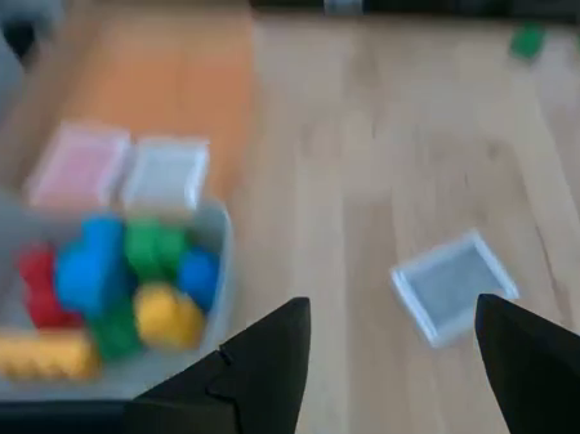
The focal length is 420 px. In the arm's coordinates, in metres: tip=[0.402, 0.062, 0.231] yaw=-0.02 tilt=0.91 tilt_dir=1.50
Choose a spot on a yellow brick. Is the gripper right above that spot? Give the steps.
Yellow brick: pixel (170, 321)
Going straight down, the gripper lands at: (348, 429)
Error right in the picture ≈ -0.125 m
Error up in the picture ≈ 0.061 m
Picture right, in the arm's axes = (cos(yaw), sin(yaw)) = (cos(-0.02), sin(-0.02)) = (1.000, -0.020)
Picture up, in the arm's axes = (-sin(yaw), cos(yaw)) = (0.020, 1.000)
Move = error right × picture right + error up × picture up = -0.125 × (1.000, -0.020) + 0.061 × (0.020, 1.000) = (-0.124, 0.064) m
Target = tip + move = (0.402, 0.062) + (-0.124, 0.064) = (0.278, 0.126) m
Distance to move = √((-0.124)² + 0.064²) = 0.140 m
Lined up (within 0.02 m)? 0.140 ≥ 0.02, so no
